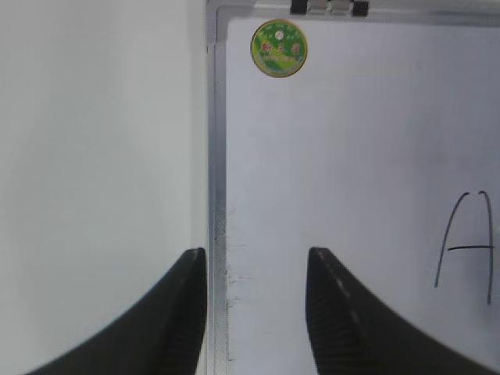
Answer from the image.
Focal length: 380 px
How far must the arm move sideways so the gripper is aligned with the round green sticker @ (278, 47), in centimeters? 2.2 centimeters to the right.
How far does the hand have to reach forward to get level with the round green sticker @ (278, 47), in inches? 11.3 inches.
